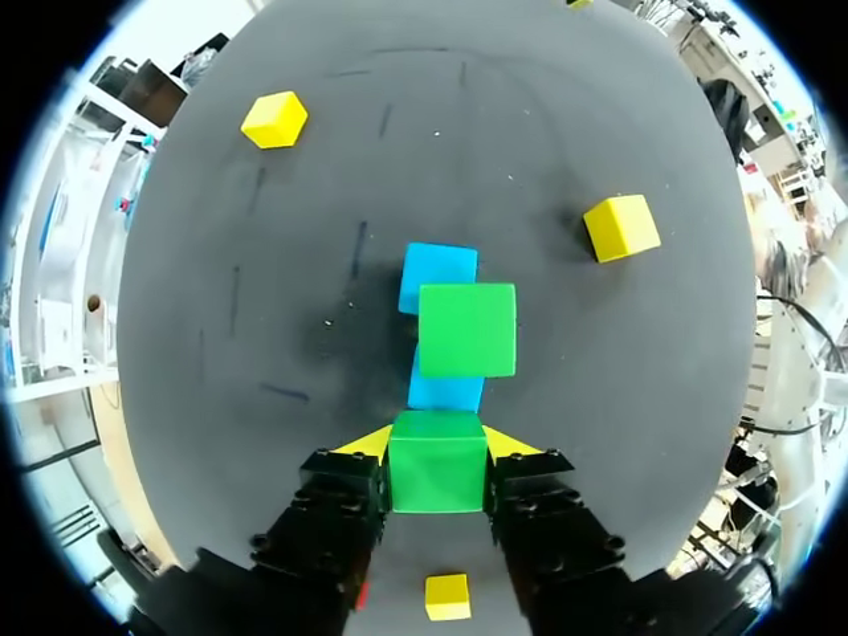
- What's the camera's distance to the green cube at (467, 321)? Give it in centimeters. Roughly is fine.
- Estimated at 8 cm.
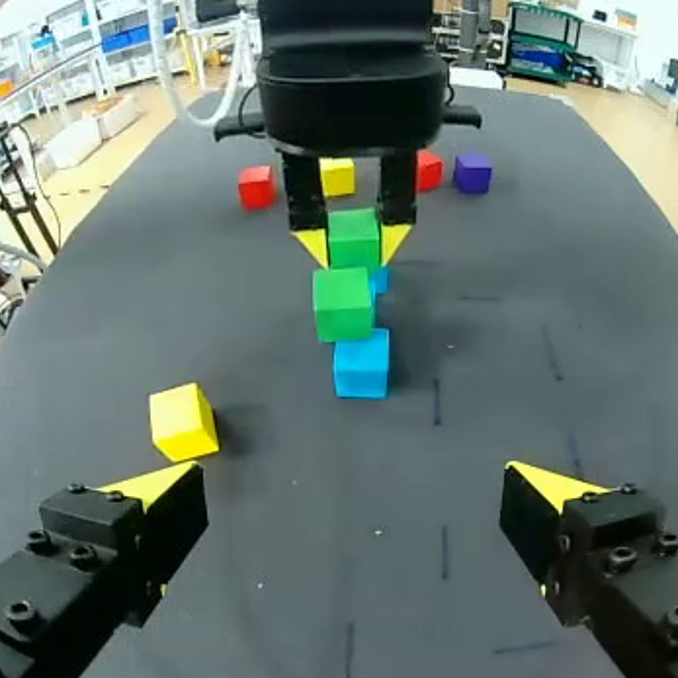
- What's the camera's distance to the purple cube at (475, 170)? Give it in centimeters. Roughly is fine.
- Estimated at 37 cm.
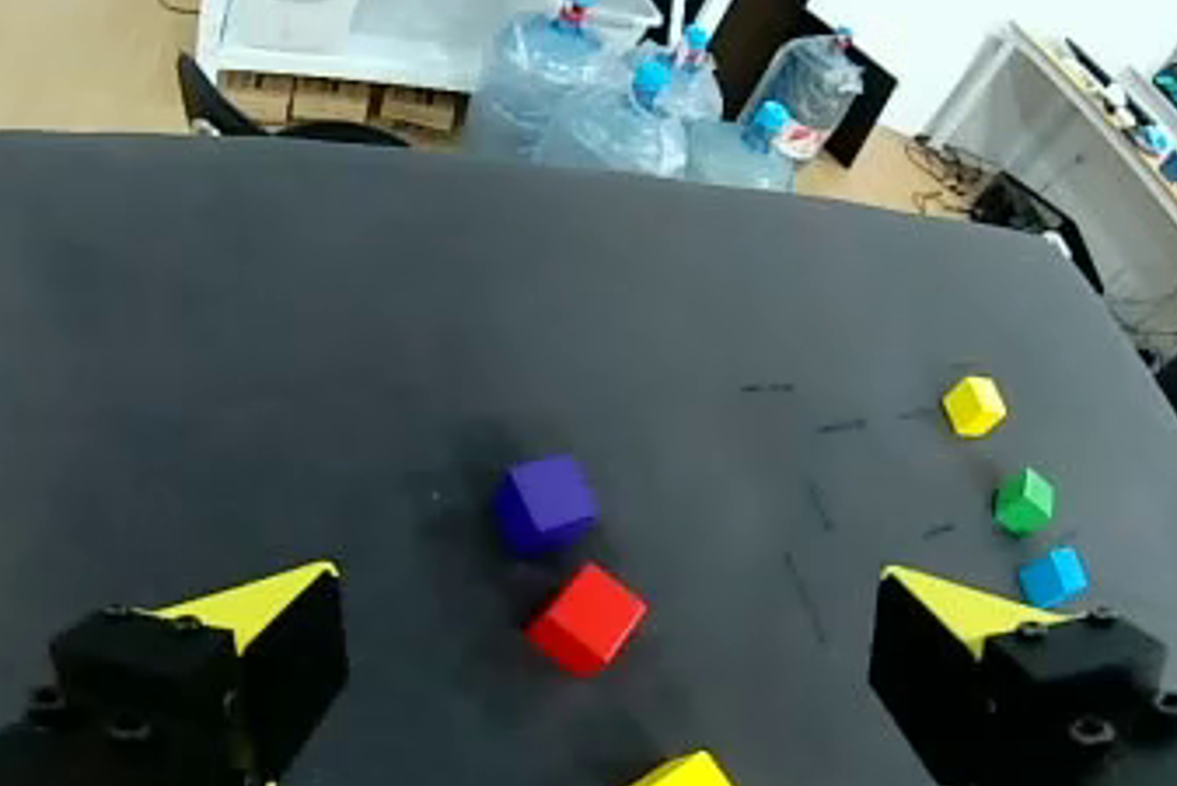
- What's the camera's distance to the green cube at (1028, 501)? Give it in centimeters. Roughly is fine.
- Estimated at 41 cm.
